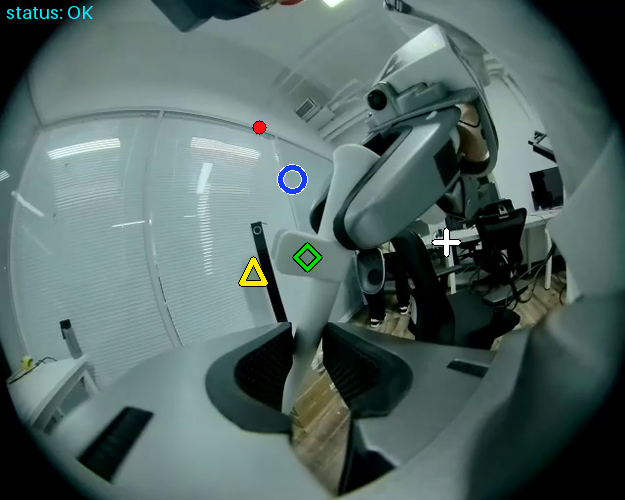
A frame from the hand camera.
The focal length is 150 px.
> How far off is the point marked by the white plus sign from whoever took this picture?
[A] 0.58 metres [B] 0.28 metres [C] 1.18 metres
[C] 1.18 metres
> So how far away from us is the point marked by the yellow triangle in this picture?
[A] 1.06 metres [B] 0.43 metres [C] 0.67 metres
[A] 1.06 metres
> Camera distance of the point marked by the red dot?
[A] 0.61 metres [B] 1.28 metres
[B] 1.28 metres
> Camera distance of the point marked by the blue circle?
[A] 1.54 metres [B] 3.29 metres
[A] 1.54 metres
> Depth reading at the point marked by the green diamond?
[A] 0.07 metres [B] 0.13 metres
[A] 0.07 metres
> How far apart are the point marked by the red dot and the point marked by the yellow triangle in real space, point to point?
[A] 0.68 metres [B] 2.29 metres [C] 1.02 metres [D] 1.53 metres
[D] 1.53 metres
